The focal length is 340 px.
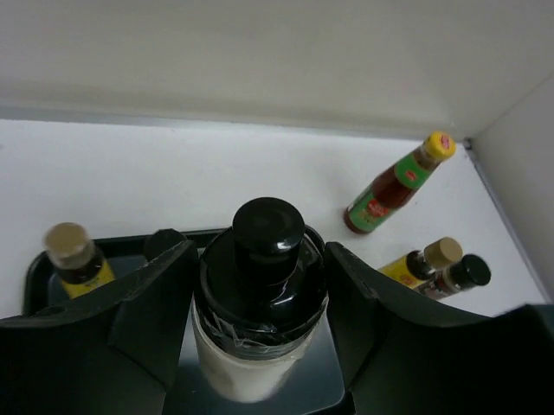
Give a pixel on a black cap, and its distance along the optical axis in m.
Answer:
[260, 303], 0.122 m

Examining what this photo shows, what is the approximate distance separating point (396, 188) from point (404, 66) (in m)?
0.227

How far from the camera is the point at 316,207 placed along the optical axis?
511 millimetres

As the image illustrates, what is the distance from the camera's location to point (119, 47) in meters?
0.410

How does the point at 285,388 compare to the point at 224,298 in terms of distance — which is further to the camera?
the point at 285,388

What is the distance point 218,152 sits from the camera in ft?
1.661

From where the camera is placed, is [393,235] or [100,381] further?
[393,235]

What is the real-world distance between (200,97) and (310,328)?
1.483 feet

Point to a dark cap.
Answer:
[163,244]

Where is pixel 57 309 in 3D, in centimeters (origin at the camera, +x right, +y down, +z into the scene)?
(-4.8, 2.2, 7.6)

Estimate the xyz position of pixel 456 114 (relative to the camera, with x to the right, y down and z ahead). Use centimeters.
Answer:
(36.5, -19.2, 65.7)

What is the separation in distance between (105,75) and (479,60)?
565mm

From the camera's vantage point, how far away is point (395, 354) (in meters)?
0.060

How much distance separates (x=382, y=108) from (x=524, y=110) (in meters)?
0.292

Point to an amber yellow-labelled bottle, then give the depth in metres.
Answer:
(76, 259), 0.246 metres

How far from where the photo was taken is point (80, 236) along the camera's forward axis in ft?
0.802

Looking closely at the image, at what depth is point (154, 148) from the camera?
477mm

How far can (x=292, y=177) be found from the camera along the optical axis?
1.718 ft

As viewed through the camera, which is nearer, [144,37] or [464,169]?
[144,37]

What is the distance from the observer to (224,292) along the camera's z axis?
0.406 ft
